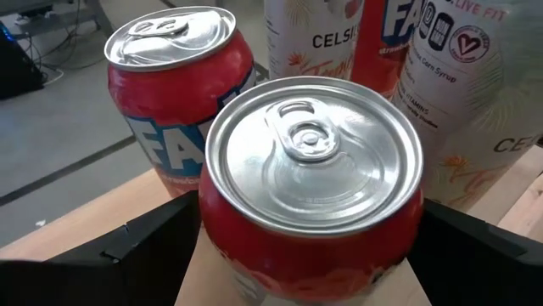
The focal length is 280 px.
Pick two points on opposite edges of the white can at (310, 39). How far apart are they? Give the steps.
Real size ≈ 5.2 cm
Edges: (267, 39), (356, 39)
Size in the image = 356 - 267 = 89 px
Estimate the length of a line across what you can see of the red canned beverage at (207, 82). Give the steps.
Real size ≈ 6.0 cm
Edges: (128, 123), (252, 60)
Size in the image = sqrt((252 - 128)^2 + (123 - 60)^2) = 139 px
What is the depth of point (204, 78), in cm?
10.5
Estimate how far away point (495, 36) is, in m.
0.076
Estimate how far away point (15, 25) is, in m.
2.279
